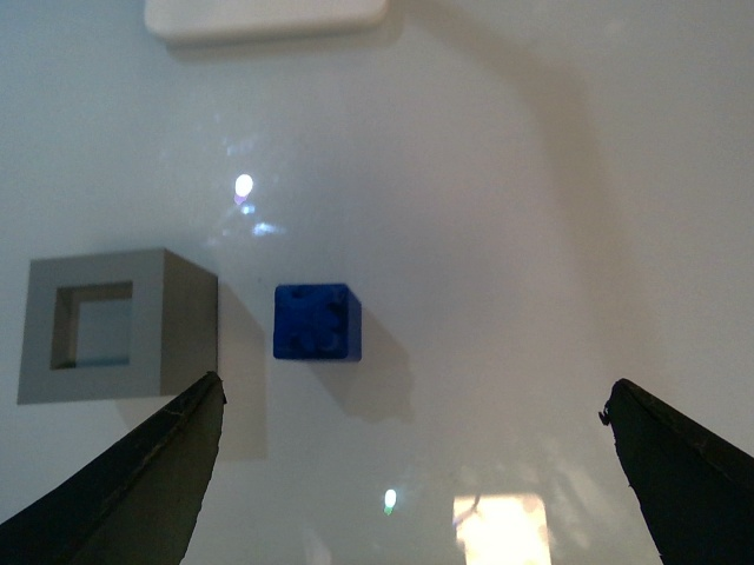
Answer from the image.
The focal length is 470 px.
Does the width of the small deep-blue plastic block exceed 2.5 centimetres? yes
